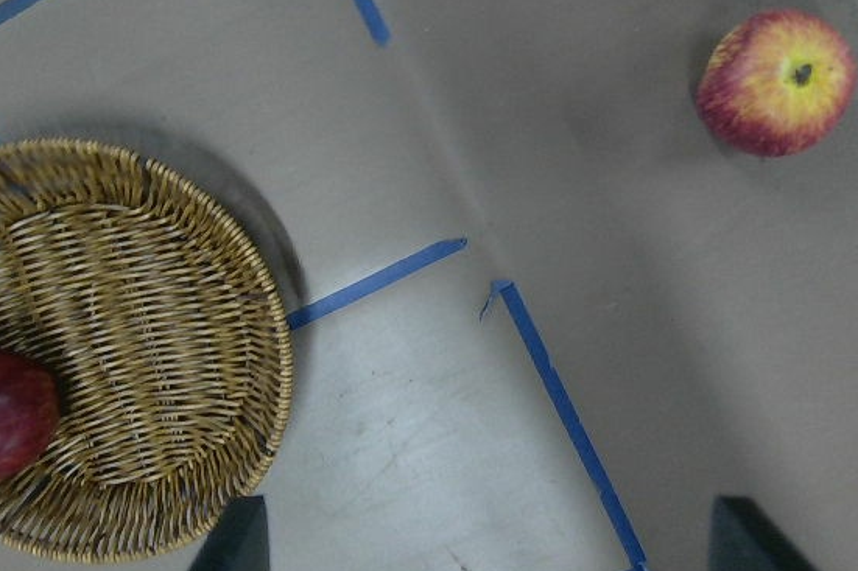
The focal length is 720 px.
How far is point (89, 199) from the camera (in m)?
0.430
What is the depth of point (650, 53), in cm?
42.1
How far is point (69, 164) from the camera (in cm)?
42.1
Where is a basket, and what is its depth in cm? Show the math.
Position in the image: (72, 255)
Opposite edges: (101, 145), (101, 560)
Size in pixels = 560 - 145 = 415 px
Real size ≈ 25.5 cm
Distance = focal length × real size / size in pixels = 720 × 25.5 / 415 = 44.2 cm
